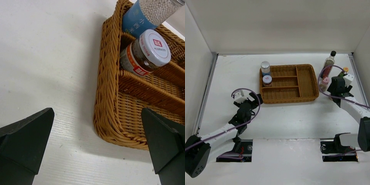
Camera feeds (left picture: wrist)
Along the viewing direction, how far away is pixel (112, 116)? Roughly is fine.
It's about 190 mm away.

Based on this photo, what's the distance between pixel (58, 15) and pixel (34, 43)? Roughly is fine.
~85 mm

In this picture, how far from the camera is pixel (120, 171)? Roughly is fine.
Close to 237 mm.

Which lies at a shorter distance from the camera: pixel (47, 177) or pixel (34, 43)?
Pixel (47, 177), it seems.

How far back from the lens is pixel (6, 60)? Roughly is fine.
It's 216 mm away.

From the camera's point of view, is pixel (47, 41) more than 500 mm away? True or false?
False

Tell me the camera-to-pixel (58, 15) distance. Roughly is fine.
Its depth is about 290 mm.

